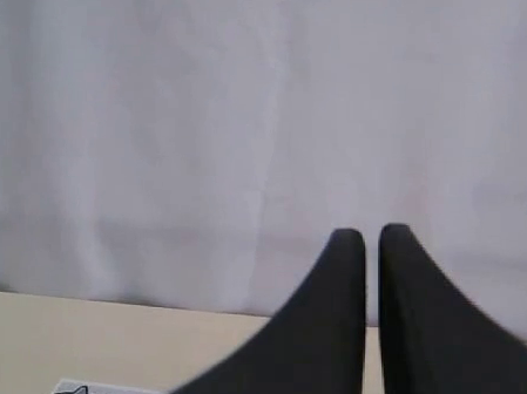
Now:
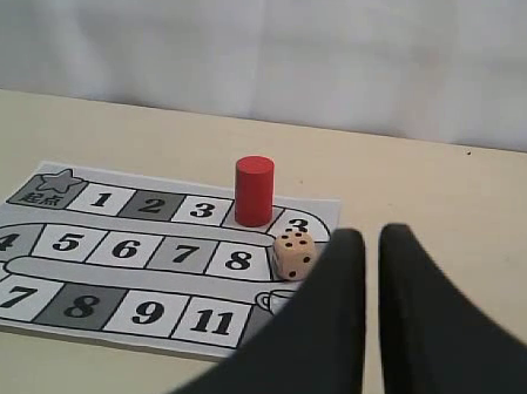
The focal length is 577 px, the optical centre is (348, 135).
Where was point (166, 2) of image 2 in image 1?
[174, 216]
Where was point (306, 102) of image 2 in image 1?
hidden
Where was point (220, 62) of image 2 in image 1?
[220, 264]
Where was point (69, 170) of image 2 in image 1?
[85, 387]
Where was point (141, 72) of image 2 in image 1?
[149, 274]
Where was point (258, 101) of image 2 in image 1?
[254, 297]
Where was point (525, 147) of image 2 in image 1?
hidden
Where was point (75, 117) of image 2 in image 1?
[88, 323]
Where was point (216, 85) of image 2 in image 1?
[216, 283]
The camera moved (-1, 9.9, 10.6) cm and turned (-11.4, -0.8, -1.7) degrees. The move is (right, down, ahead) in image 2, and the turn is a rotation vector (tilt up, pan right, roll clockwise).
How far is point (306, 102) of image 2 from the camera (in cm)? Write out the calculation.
In image 1: hidden, so can't triangulate
Depth by eye ≈ 71.8 cm
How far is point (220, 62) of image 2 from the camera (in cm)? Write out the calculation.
In image 1: (220, 264)
Lens distortion: small
Without the rotation = (220, 264) rotated by (11.4, 0.8, 1.7) degrees = (229, 143)
Parallax in y = 143 − 62 = 81 px
Pixels from centre = 143 − 135 = 8 px
Depth = (focal length × move down − pixels from centre × move ahead) / parallax = (577 × 9.9 − 8 × 10.6) / 81 = (5712.3 − 84.8) / 81 = 5627.5 / 81 = 69.5 cm
